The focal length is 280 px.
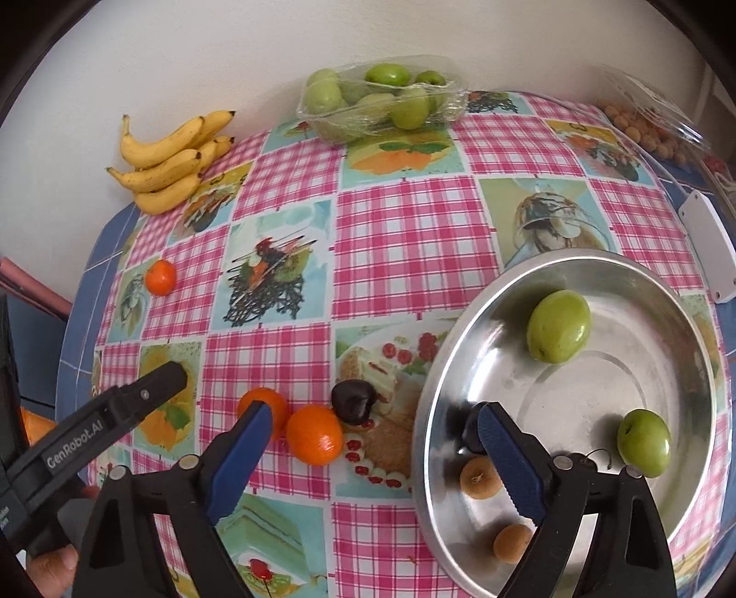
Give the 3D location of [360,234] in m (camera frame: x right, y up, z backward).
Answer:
(-0.010, 0.072, -0.218)

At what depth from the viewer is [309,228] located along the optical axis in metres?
0.23

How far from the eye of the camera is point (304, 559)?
14.3 cm

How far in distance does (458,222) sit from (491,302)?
0.09 metres

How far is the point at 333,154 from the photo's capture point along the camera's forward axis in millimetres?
269

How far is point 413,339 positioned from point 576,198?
197 millimetres

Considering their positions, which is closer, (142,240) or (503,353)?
(503,353)

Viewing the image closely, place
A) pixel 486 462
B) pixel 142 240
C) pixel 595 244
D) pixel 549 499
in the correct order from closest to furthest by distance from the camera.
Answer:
pixel 549 499
pixel 486 462
pixel 595 244
pixel 142 240

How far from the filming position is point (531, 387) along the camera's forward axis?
15.3 centimetres

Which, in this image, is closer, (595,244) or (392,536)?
(392,536)

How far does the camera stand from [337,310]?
20.0cm

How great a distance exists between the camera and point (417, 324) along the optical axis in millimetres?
184

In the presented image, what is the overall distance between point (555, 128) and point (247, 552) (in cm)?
51.9

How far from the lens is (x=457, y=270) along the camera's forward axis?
0.19 metres

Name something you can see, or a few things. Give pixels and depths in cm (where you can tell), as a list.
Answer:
- steel bowl (428, 396): 13.7 cm
- white box (706, 249)
- dark plum (352, 401): 15.7 cm
- tabletop (405, 239): 20.7 cm
- orange tangerine (315, 435): 14.3 cm

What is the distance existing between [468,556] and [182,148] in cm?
52.1

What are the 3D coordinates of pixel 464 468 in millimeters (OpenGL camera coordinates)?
(50, -79, -135)

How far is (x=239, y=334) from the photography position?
214 mm
